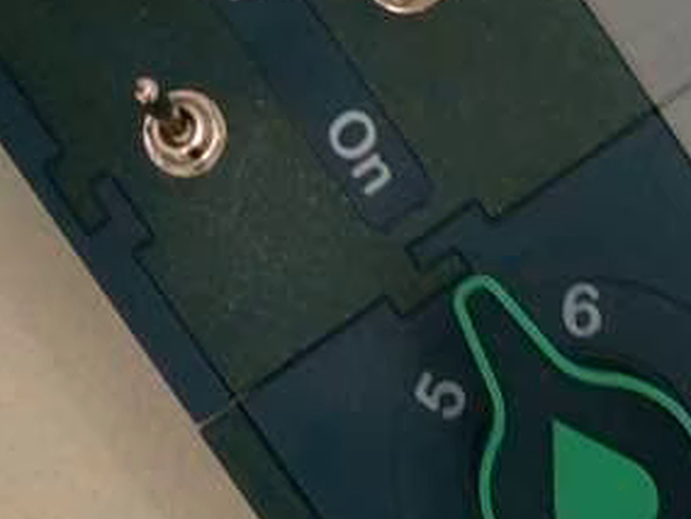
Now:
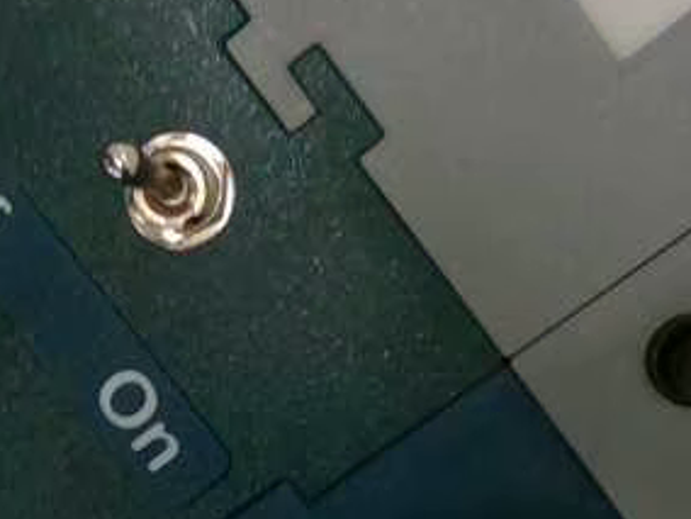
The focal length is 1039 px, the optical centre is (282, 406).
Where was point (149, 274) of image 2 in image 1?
[378, 33]
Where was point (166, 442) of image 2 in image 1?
[380, 170]
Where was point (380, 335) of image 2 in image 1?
[558, 84]
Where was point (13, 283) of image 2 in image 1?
[268, 40]
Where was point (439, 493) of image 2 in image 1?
[598, 216]
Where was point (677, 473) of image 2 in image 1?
out of view
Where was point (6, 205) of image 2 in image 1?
out of view
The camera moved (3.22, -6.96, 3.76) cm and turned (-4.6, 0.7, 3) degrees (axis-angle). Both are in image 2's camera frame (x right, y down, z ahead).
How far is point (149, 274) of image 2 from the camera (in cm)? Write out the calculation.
In image 1: (378, 33)
Lens distortion: small
Without the rotation = (378, 33) rotated by (4.6, -0.7, -3) degrees = (346, -68)
Disparity in y = -68 - 274 = -342 px
Pixels from centre = -68 - 406 = -474 px
Depth = (focal length · move down - pixels from centre · move ahead) / disparity = (1039 · (-6.96) - (-474) · 3.76) / (-342) = (-7231.44 - (-1782.24)) / (-342) = -5449.2 / (-342) = 15.9 cm
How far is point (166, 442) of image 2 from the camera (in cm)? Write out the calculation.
In image 1: (380, 170)
Lens distortion: small
Without the rotation = (380, 170) rotated by (4.6, -0.7, -3) degrees = (354, 76)
Disparity in y = 76 - 442 = -366 px
Pixels from centre = 76 - 406 = -330 px
Depth = (focal length · move down - pixels from centre · move ahead) / disparity = (1039 · (-6.96) - (-330) · 3.76) / (-366) = (-7231.44 - (-1240.8)) / (-366) = -5990.64 / (-366) = 16.4 cm
